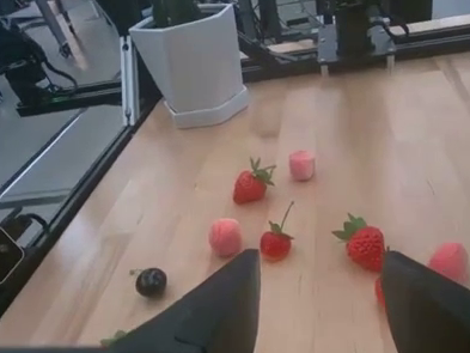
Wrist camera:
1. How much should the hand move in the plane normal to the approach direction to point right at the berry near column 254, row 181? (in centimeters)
4.7 cm left, 6.0 cm down
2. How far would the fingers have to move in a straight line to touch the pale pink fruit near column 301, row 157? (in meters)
approx. 0.320 m
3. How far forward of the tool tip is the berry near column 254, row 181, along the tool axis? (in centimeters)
approx. 29.3 cm
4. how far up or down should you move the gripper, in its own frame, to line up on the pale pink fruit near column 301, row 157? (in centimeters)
4.0 cm down
